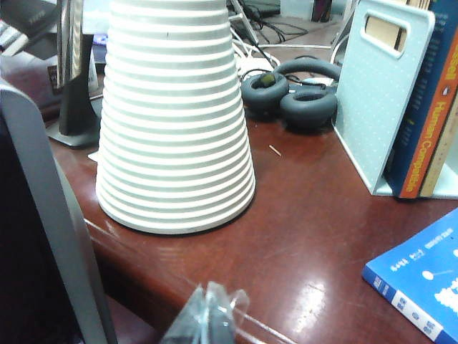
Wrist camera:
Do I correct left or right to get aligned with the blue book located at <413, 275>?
right
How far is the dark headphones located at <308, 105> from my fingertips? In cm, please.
41.8 centimeters
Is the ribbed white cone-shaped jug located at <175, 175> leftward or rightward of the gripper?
left
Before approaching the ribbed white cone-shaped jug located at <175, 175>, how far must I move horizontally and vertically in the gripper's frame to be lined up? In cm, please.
left 4.4 centimeters and down 5.9 centimeters
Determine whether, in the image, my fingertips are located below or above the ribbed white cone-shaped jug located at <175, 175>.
below
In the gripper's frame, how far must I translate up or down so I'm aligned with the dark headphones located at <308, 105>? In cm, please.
down 6.4 centimeters
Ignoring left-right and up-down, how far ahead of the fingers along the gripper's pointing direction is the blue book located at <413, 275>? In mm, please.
118 millimeters
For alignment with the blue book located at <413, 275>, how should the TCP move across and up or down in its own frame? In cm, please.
right 14.6 centimeters and down 11.2 centimeters
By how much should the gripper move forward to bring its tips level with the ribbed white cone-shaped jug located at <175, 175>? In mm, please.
180 millimeters
